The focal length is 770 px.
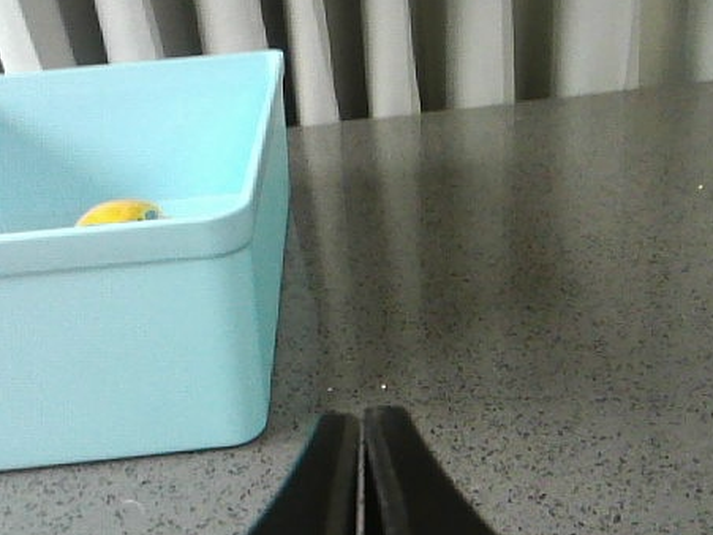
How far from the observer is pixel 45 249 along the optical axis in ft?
0.856

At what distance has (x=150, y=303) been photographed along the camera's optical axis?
27.4 centimetres

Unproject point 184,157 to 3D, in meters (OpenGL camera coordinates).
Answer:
(-0.124, 0.079, -0.563)

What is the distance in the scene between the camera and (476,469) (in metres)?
0.287

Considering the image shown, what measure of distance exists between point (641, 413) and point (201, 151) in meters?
0.369

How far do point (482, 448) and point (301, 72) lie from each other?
0.507 metres

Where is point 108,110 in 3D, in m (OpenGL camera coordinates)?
(-0.172, 0.109, -0.546)

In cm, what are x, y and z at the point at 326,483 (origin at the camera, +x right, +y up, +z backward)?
(-0.3, -2.5, -9.0)

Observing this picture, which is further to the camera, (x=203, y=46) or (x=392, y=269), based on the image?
(x=203, y=46)

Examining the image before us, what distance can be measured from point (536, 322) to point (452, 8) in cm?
42.3

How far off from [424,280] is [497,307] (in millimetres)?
51

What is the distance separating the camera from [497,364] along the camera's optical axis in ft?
1.140

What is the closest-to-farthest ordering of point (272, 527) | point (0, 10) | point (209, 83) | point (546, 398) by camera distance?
point (272, 527) < point (546, 398) < point (209, 83) < point (0, 10)

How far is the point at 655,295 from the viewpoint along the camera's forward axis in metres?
0.388

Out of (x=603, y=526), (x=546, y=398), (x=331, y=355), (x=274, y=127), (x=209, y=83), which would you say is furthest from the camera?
(x=209, y=83)

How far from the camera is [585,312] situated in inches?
15.01

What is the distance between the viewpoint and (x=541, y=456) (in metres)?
0.291

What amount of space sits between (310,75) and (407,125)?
10.4cm

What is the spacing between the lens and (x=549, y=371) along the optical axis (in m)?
0.339

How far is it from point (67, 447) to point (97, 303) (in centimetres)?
6.9

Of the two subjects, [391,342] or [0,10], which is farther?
[0,10]

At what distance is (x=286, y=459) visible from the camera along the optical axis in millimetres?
304

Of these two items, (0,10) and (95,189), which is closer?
(95,189)
